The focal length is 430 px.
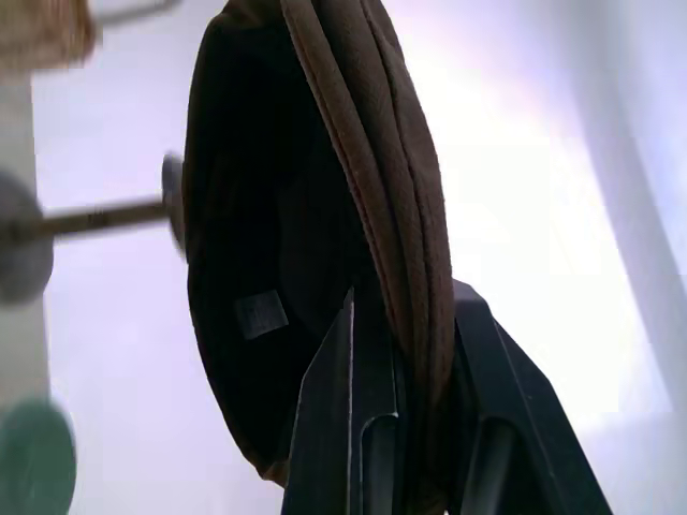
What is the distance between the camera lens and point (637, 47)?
0.81 metres

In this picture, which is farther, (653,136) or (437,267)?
(653,136)

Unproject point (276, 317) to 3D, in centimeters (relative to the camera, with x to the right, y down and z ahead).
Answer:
(-2.7, 2.6, 18.3)

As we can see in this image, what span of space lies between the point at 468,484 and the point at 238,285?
13.4 centimetres

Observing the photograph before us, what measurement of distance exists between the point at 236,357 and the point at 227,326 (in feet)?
0.04

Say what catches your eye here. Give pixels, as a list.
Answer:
- cap (322,215)

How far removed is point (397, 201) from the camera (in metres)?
0.06

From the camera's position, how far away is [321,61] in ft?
0.22

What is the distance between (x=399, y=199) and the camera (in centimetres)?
6.3

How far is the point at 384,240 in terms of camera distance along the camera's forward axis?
0.209 feet

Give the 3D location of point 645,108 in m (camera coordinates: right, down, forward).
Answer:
(0.590, -0.283, 0.806)

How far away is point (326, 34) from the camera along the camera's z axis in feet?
0.22

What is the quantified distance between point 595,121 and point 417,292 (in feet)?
3.00

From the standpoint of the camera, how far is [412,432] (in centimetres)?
6.5

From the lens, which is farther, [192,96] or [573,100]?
[573,100]

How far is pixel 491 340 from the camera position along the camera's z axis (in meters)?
0.07

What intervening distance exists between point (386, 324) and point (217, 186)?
0.381 ft

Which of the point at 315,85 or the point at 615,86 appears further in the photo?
the point at 615,86
